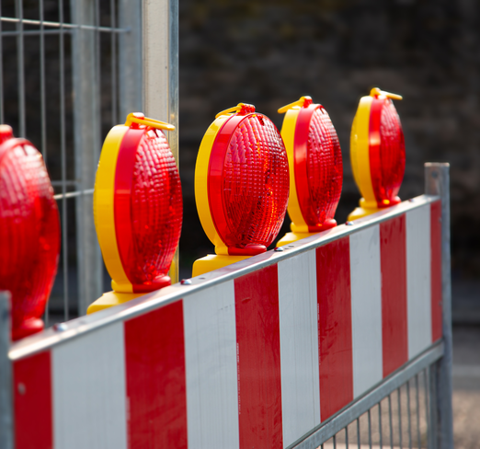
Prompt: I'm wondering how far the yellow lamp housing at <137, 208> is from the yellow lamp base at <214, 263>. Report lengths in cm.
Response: 20

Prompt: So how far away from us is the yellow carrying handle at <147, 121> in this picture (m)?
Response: 1.30

